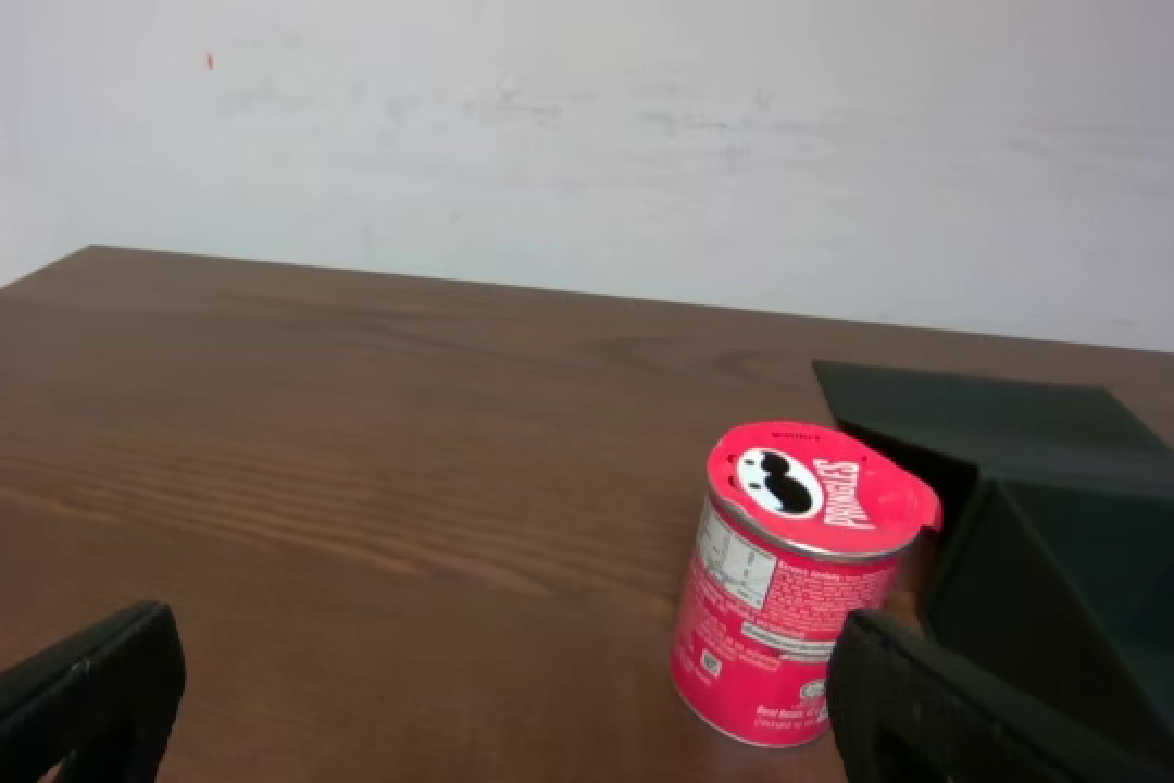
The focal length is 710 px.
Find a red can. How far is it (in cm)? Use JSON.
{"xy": [790, 586], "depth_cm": 22.4}
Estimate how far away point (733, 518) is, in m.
0.230
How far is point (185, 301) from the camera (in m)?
0.591
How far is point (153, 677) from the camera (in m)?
0.089
